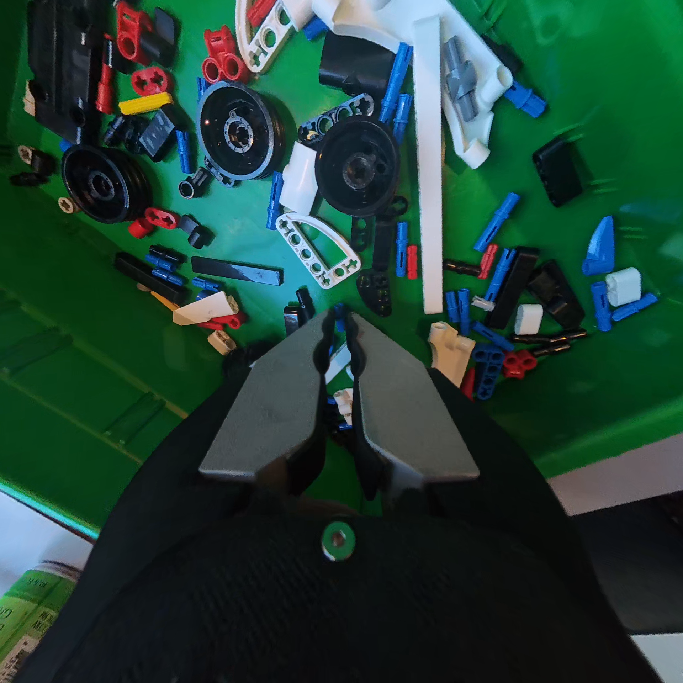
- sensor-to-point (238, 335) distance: 172 mm
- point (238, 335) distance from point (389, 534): 145 mm
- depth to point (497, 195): 117 mm
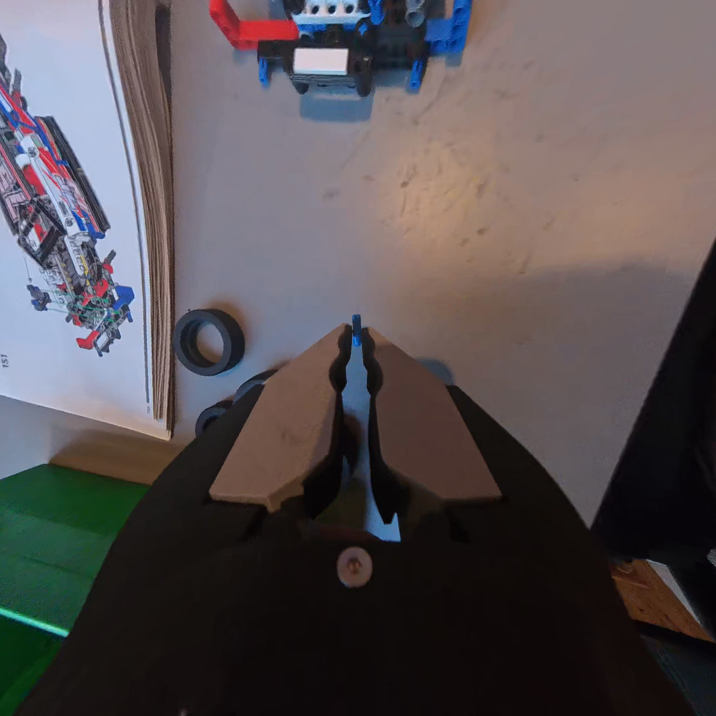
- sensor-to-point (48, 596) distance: 140 mm
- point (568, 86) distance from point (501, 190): 48 mm
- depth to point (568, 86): 137 mm
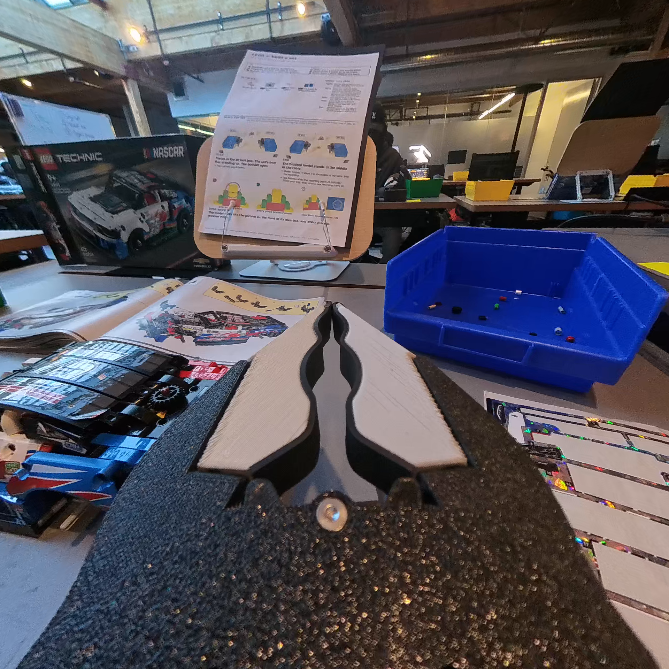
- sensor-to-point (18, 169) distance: 628 mm
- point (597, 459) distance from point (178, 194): 746 mm
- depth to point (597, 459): 198 mm
